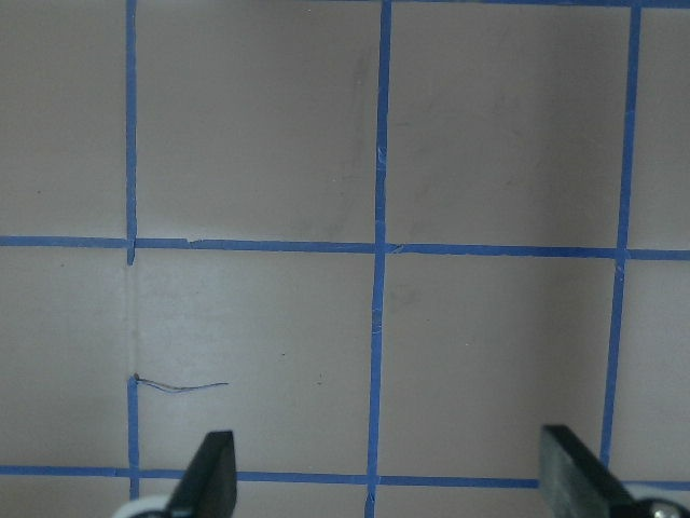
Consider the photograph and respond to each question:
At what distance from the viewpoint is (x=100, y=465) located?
20.46 inches

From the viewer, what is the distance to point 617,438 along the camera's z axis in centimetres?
51.4

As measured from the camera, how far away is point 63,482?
1.710ft

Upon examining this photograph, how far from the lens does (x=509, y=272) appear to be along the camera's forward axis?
49.8 centimetres

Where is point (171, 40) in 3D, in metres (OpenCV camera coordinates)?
(-0.166, -0.210, 0.477)

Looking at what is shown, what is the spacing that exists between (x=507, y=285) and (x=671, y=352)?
0.18 meters

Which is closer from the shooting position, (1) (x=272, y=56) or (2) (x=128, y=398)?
(1) (x=272, y=56)

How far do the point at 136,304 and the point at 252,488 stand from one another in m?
0.23

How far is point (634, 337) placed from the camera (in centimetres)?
50.3

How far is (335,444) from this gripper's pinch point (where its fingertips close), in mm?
382

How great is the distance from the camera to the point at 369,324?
505 millimetres

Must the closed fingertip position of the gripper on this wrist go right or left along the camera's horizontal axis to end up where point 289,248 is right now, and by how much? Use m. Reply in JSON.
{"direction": "left", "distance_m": 0.068}

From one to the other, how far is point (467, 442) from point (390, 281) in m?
0.19

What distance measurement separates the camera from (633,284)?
19.59 inches

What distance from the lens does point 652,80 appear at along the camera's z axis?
1.564 feet

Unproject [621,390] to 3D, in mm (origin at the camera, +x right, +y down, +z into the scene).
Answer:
(281, 132, 509)

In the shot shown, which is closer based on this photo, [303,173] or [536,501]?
[303,173]

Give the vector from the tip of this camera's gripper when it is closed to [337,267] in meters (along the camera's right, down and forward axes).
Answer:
(-0.020, -0.051, 0.339)

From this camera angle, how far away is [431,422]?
20.25 inches

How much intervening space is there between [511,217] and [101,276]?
1.351ft

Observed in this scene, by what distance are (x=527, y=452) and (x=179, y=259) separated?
0.41 m

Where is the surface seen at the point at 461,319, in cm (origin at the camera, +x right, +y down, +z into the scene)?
(11.7, 6.0, 50.3)

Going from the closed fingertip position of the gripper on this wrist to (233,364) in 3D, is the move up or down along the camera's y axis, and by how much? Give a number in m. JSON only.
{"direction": "down", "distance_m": 0.048}

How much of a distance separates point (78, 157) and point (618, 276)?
0.55m
